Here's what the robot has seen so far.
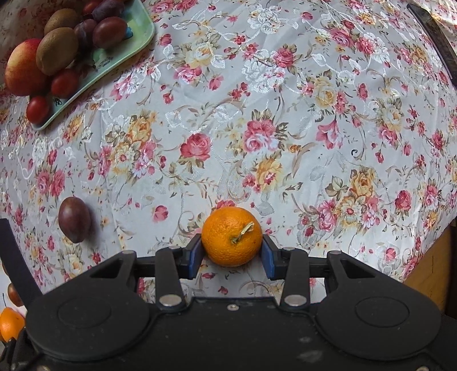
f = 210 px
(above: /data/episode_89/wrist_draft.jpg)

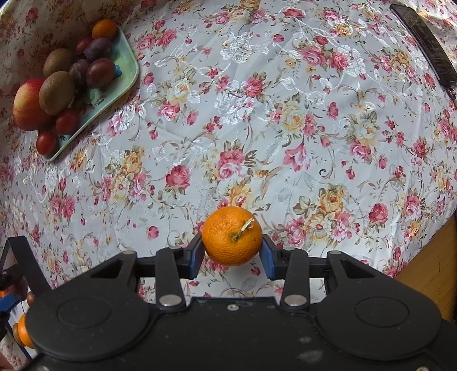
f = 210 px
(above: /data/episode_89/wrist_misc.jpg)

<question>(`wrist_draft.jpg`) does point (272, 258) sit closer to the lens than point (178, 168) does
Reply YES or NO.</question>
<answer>YES.</answer>
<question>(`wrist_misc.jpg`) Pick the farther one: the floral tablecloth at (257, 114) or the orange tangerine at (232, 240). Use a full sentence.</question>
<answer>Between the floral tablecloth at (257, 114) and the orange tangerine at (232, 240), the one lying at greater depth is the floral tablecloth.</answer>
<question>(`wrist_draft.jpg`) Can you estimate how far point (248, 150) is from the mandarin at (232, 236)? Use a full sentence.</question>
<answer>The straight-line distance between the mandarin at (232, 236) and point (248, 150) is 17 centimeters.</answer>
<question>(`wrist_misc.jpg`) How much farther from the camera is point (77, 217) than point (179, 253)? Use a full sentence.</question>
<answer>Point (77, 217) is farther from the camera than point (179, 253) by 24 centimeters.</answer>
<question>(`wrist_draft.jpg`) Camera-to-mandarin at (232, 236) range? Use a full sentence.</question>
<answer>From where the picture was taken, the mandarin at (232, 236) is about 12 centimeters away.</answer>
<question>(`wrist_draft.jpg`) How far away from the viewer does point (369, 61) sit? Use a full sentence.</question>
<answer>Measured from the camera, point (369, 61) is 27 centimeters away.</answer>
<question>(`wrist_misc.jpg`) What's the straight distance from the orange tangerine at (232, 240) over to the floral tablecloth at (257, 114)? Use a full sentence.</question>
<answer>Taking depth into account, the orange tangerine at (232, 240) and the floral tablecloth at (257, 114) are 25 centimeters apart.</answer>
